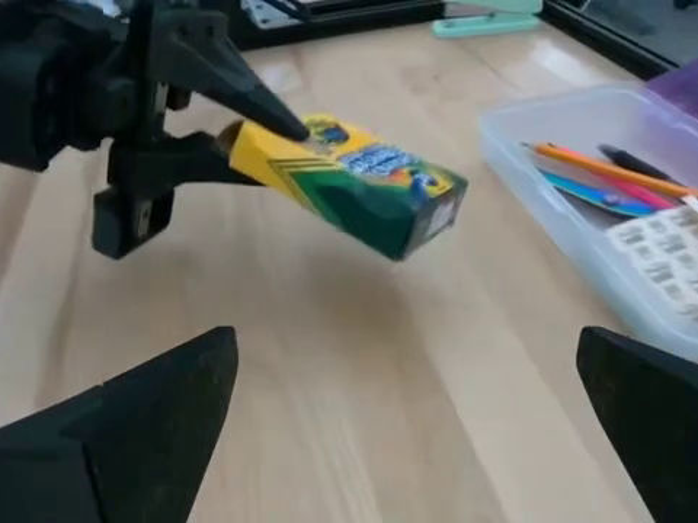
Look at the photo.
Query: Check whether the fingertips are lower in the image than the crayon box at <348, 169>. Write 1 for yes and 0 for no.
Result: 1
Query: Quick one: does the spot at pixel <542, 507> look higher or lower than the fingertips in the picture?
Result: lower
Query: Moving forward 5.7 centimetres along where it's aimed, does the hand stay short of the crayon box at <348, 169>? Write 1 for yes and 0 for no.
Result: 1
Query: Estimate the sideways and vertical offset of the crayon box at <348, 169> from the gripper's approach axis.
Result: left 1.7 centimetres, then up 2.1 centimetres
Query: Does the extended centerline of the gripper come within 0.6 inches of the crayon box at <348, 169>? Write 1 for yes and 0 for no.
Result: 0
